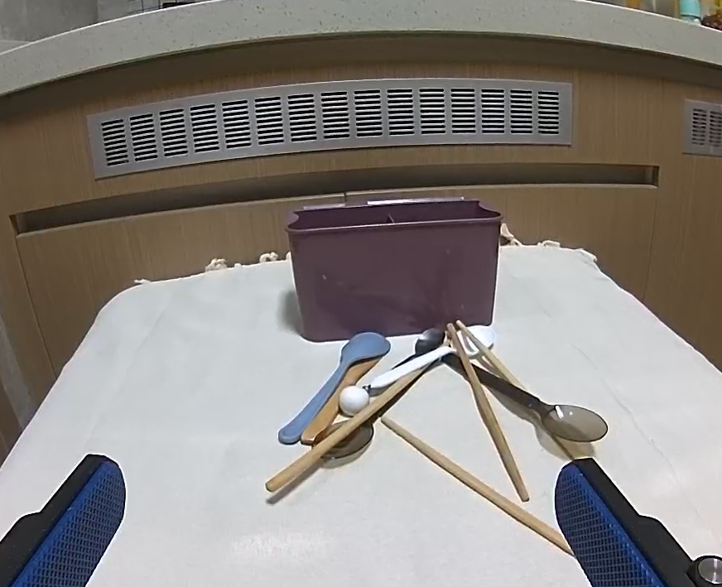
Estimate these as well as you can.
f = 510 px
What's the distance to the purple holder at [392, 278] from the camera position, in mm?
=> 439 mm
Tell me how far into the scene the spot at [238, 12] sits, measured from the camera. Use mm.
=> 476 mm
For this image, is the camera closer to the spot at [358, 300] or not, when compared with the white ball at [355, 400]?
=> no
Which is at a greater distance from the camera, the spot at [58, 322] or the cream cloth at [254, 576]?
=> the spot at [58, 322]
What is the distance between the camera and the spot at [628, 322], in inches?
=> 18.2 in
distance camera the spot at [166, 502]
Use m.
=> 0.274 m
